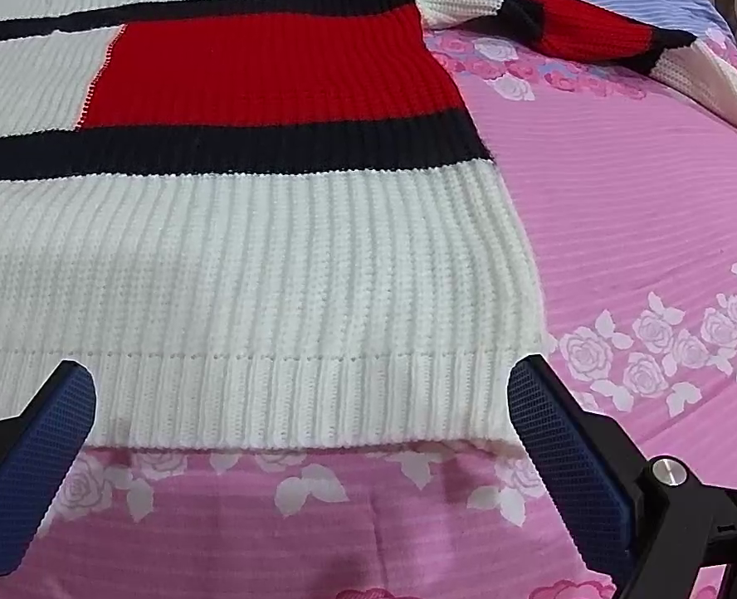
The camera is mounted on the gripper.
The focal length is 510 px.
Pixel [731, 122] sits 329 millimeters from the camera.
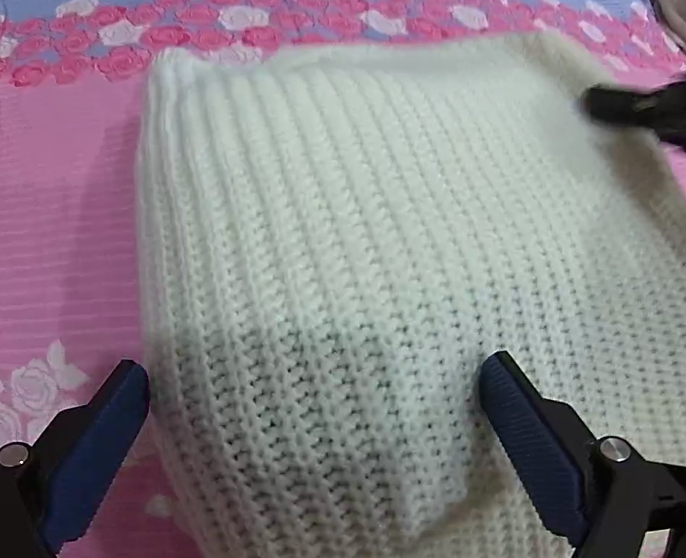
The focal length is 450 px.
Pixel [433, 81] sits 171 millimeters from the camera.
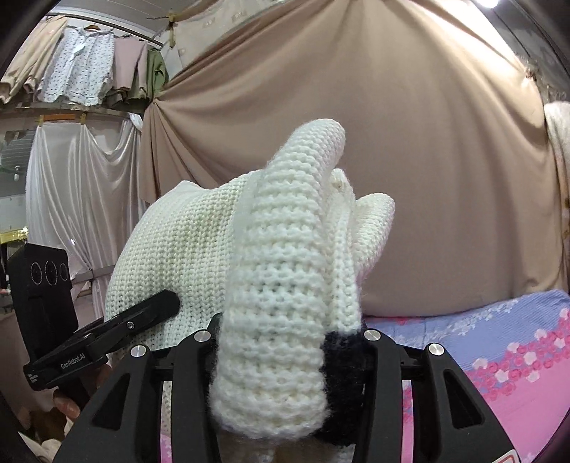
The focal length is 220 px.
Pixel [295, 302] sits 74 millimeters from the camera.
